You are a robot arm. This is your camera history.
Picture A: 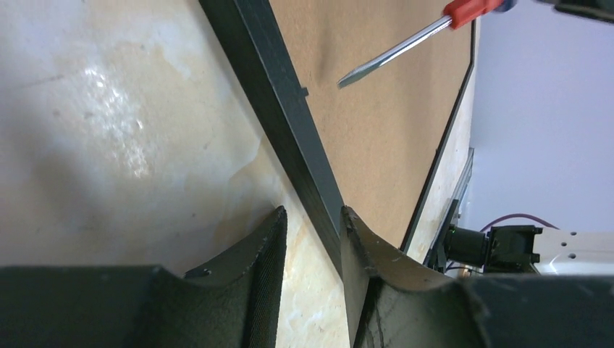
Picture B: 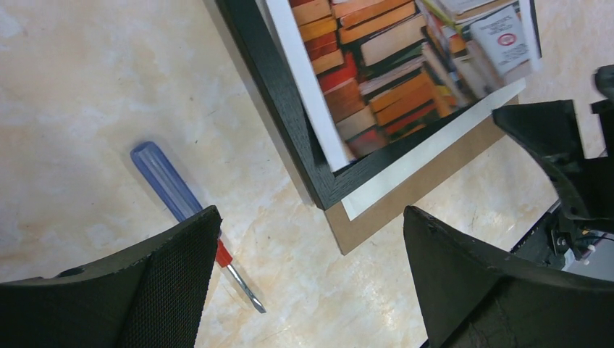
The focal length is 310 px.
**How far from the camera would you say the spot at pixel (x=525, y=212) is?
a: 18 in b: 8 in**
a

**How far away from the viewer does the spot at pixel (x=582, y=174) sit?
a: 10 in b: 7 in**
a

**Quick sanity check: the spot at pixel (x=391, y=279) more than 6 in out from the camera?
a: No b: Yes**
b

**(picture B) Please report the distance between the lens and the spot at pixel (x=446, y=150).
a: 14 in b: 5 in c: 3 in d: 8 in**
a

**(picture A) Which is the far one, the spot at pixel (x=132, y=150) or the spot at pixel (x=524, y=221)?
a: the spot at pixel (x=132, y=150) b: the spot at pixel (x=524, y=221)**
b

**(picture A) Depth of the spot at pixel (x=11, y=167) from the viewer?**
3 in

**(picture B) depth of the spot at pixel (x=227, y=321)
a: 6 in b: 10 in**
b

